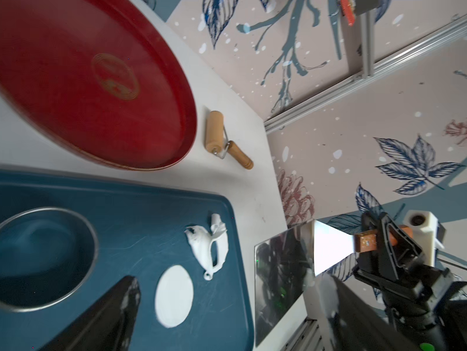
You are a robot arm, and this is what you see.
The blue tray at (139, 217), relative to the gripper: left side or right side?

I'd say left.

Tell me whether the jaws would still fall short of the blue tray at (139, 217) once pushed 90 mm along their axis. (yes/no)

yes

